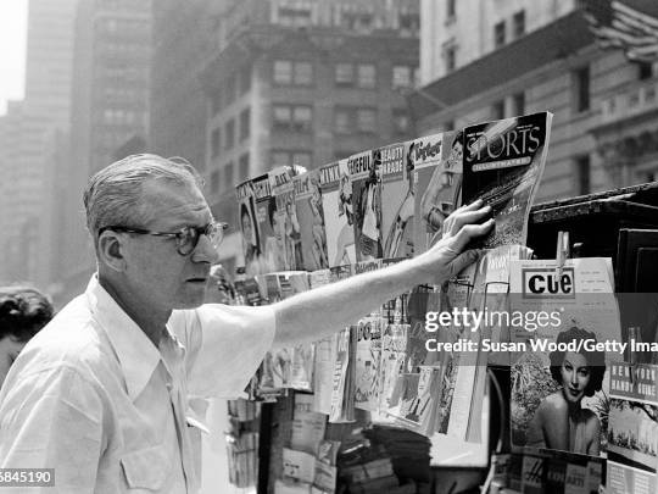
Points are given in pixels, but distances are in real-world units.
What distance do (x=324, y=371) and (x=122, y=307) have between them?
4.78 feet

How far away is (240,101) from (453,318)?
53143mm

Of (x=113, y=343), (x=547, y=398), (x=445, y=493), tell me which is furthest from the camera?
(x=445, y=493)

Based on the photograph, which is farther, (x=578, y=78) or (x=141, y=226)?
(x=578, y=78)

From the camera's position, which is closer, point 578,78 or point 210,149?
point 578,78

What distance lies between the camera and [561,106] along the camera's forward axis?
2541cm

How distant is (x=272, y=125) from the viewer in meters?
52.2

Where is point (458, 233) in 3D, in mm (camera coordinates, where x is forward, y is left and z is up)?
(2498, -361, 37)

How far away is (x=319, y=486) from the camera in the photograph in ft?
11.9

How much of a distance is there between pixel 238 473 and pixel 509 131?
2.55m

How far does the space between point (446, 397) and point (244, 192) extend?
182 centimetres

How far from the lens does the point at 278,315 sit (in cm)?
251

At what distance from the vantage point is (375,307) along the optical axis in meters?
2.58

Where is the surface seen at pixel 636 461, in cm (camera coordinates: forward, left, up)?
(202, -70, -48)

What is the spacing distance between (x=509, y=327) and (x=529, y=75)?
82.8 feet

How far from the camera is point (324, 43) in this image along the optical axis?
55.0 meters

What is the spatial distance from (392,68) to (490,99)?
92.1 ft

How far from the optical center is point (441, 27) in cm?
3089

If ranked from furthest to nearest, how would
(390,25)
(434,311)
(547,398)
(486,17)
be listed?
1. (390,25)
2. (486,17)
3. (434,311)
4. (547,398)

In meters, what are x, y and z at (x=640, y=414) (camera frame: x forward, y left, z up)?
(2.01, -0.70, -0.38)

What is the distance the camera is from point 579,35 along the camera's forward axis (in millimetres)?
24595

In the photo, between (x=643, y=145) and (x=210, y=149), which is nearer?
(x=643, y=145)

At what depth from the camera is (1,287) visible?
317 centimetres
